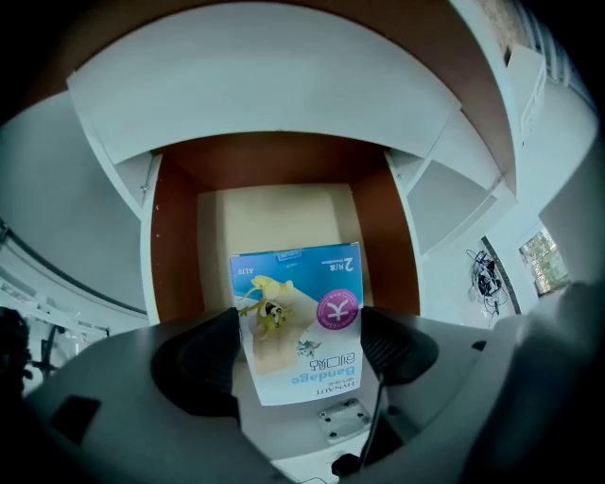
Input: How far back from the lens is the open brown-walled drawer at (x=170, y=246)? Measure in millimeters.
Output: 141
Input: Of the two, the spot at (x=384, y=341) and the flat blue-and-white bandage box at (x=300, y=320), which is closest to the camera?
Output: spot at (x=384, y=341)
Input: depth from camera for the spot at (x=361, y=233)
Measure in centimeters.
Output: 26
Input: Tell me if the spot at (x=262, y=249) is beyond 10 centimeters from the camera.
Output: yes
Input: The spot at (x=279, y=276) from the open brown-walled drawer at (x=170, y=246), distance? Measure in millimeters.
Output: 161
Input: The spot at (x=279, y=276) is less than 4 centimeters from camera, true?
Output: no
